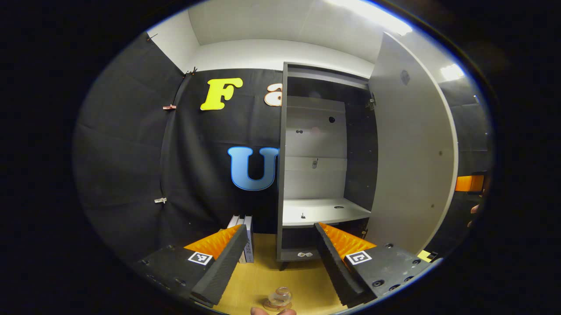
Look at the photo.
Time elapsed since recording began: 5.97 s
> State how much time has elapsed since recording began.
5.97 s
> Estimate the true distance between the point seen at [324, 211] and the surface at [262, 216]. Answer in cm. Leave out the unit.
46.4
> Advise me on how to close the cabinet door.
Push the open door gently on its outer side and swing it around on its hinges until it meets the frame.
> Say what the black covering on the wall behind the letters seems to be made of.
Fabric, by the look of it
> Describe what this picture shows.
A wide-angle view past two gripper fingers shows an open, mostly empty grey cabinet in front of black fabric with large colourful letters on it.
